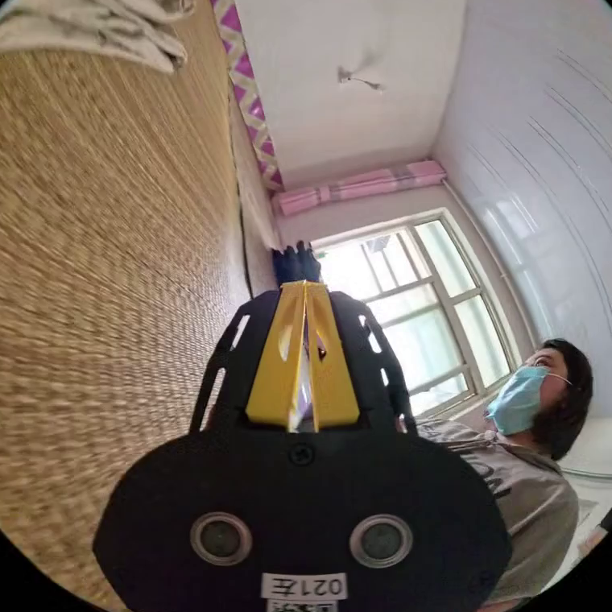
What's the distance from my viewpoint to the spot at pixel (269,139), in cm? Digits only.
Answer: 204.0
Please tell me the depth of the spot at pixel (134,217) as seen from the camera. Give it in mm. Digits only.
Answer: 160
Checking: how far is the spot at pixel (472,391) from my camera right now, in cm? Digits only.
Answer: 211.9
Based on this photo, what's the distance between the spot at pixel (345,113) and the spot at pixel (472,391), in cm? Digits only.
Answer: 346.3
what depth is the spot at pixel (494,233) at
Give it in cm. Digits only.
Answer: 216.2
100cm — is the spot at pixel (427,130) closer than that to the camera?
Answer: No
